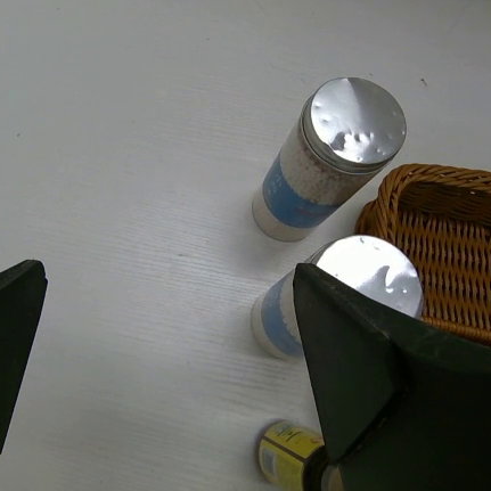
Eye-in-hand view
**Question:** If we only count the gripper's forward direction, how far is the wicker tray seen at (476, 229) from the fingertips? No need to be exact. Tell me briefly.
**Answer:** Roughly 16 centimeters ahead of the tips.

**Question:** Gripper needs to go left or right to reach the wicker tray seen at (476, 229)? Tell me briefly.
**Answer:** Easy: right.

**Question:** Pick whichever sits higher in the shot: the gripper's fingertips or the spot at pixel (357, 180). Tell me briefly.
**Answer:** In the shot, the spot at pixel (357, 180) appears higher than the gripper's fingertips.

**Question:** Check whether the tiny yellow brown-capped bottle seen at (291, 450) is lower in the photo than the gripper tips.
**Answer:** Yes.

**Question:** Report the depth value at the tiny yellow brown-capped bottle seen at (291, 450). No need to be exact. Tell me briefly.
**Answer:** It's 26 centimeters away.

